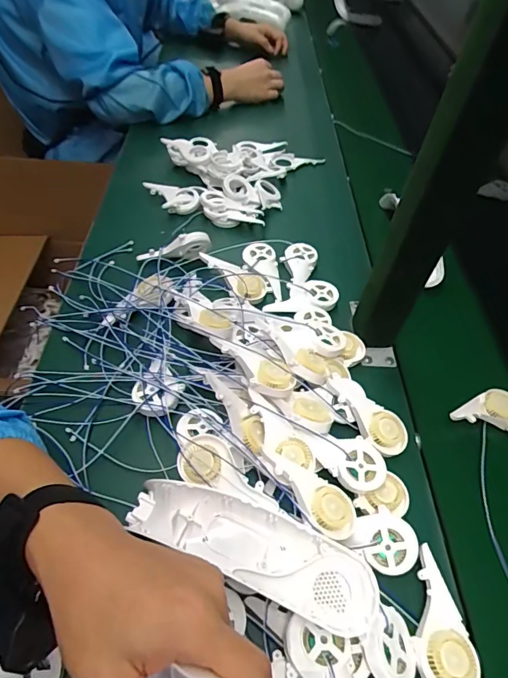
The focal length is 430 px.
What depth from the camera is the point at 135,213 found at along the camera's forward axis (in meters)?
0.624

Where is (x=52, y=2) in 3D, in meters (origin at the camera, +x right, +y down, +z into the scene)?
(-0.294, -0.491, 0.625)

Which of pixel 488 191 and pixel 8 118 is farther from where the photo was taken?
pixel 8 118

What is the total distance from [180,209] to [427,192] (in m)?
0.365

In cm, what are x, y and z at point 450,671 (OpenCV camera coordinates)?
(13.7, 23.2, 29.8)

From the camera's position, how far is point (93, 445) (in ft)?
1.279

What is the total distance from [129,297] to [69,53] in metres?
0.487

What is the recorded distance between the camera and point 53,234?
0.930 metres

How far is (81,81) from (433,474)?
0.776m

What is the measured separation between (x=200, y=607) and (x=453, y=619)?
0.732ft

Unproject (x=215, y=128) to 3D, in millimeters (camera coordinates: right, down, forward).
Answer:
(-72, -398, 810)

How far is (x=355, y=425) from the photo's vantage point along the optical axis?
16.67 inches

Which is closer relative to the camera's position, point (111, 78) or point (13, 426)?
point (13, 426)

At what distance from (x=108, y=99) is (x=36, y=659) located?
0.768m

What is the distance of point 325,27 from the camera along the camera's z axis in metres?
1.450

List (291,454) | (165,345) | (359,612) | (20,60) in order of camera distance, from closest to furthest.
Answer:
(359,612), (291,454), (165,345), (20,60)

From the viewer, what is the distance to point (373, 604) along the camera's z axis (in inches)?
11.46

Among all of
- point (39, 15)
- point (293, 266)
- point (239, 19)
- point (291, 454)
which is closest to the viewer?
point (291, 454)

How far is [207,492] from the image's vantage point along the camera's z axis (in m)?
0.322

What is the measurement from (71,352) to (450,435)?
1.372ft

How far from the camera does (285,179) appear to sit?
0.704 metres

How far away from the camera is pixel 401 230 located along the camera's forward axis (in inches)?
15.56

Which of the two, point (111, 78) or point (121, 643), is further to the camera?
point (111, 78)
